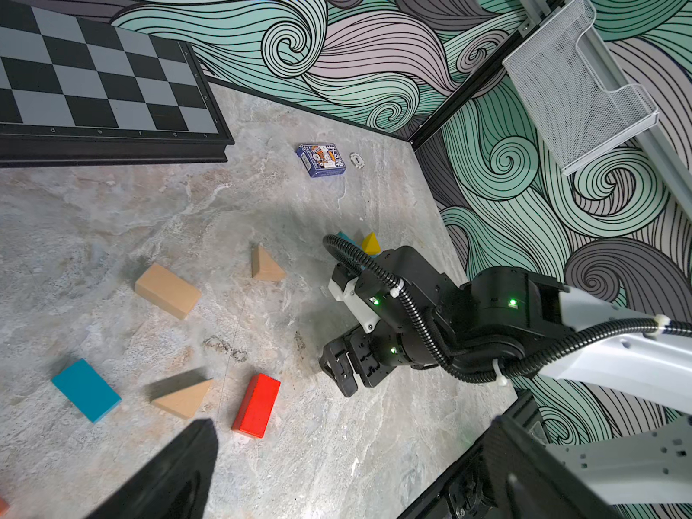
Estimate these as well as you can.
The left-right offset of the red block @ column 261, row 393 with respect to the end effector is 0.101 metres to the left.
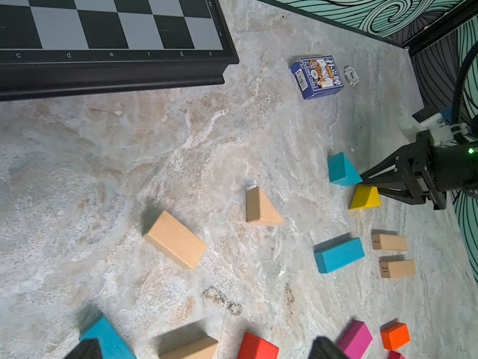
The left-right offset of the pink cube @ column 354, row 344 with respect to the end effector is 0.210 metres to the right.
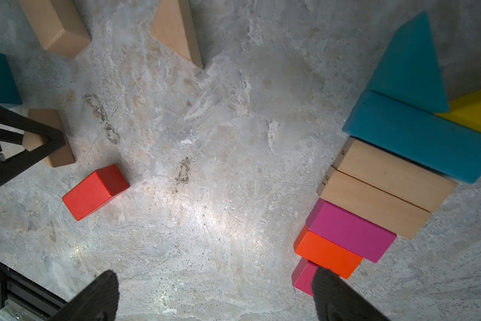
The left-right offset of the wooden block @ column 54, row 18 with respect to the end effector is 0.137 metres to the left.
